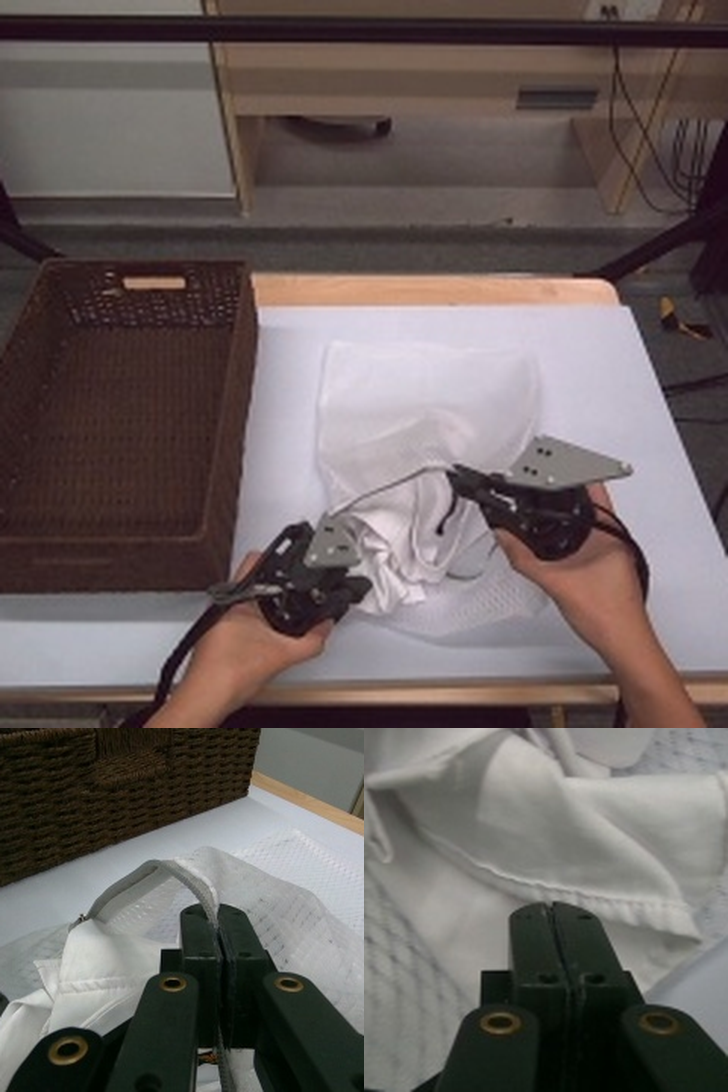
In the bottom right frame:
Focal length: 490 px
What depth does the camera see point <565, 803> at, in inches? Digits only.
4.1
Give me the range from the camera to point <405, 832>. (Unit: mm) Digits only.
116
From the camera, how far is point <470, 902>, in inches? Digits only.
4.7
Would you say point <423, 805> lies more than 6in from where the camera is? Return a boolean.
false
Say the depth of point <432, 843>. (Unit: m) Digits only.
0.118
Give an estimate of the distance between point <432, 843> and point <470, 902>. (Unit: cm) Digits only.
1.7
